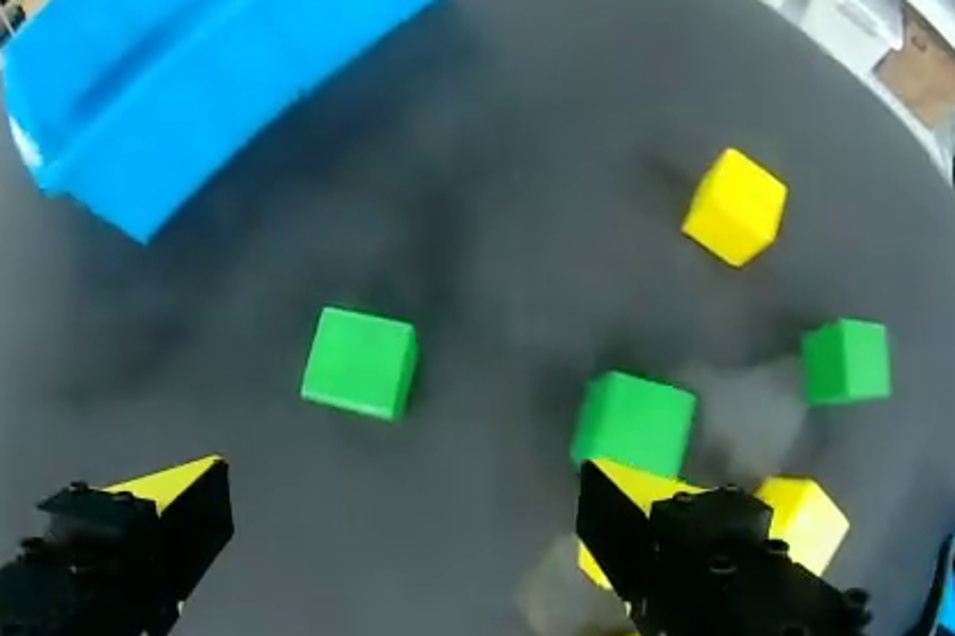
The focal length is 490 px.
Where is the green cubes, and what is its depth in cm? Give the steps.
Pixel: (356, 359)
Opposite edges: (349, 412), (373, 316)
Span in pixels = √((373 − 349)² + (412 − 316)²) = 99 px
True span ≈ 3.1 cm
Distance = focal length × true span ÷ span in pixels = 490 × 3.1 ÷ 99 = 15.3 cm
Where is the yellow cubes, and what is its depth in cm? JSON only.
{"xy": [733, 205], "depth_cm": 15.2}
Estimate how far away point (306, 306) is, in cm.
18.6
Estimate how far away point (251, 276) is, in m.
0.192
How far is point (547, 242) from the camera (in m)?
0.183
